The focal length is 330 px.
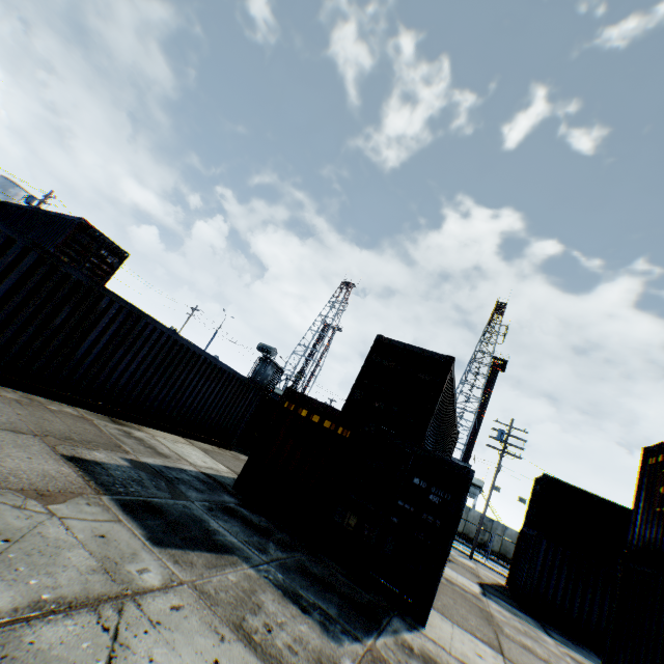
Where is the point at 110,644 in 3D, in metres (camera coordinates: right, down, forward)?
(-1.72, 2.43, 2.58)

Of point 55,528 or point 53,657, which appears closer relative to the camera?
point 53,657

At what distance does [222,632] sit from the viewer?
3.34 metres

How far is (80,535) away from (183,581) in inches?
49.0

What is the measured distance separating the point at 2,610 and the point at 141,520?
240cm

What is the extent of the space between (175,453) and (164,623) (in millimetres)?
6859

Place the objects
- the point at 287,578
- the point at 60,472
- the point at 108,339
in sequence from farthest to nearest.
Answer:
the point at 108,339 > the point at 287,578 > the point at 60,472

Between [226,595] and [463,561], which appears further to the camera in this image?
[463,561]

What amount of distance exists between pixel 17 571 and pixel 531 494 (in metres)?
22.9

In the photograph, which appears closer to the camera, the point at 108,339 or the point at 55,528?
the point at 55,528

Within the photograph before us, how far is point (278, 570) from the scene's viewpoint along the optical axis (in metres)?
5.39

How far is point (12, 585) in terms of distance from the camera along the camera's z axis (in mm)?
2645

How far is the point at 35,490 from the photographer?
13.4 ft

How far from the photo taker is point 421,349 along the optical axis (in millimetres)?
10523

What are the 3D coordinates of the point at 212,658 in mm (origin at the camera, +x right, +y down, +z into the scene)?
(-1066, 2902, 2953)

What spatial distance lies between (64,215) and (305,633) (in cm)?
1987

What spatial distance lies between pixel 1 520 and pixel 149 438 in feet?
21.7

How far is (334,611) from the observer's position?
4.98 meters

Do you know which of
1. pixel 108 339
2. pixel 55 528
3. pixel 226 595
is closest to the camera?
pixel 55 528

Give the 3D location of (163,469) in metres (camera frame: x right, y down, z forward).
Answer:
(-3.76, 3.06, 7.39)

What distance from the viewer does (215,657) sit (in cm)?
298

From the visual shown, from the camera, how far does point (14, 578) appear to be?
8.91 feet

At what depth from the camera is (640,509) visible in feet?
28.3
